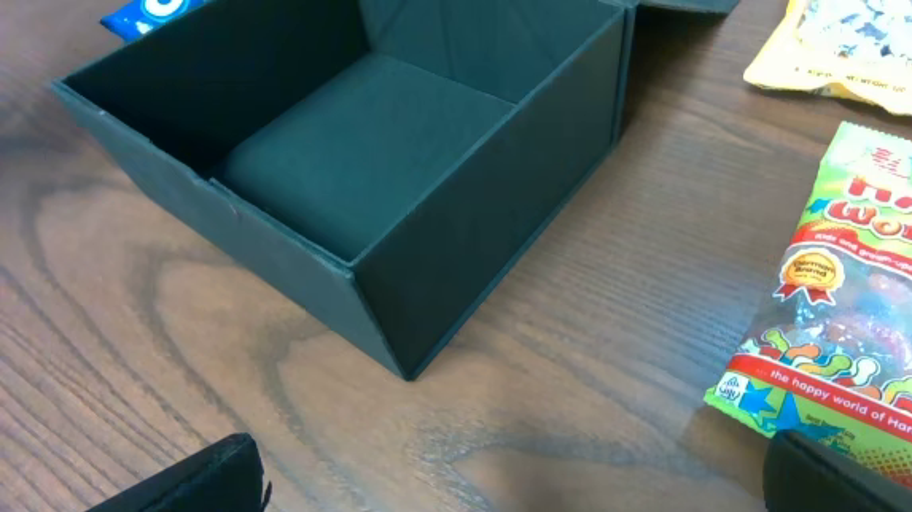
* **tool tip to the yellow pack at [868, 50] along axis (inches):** 9.7
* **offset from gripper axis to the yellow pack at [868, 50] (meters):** right: 0.203 and up: 0.072
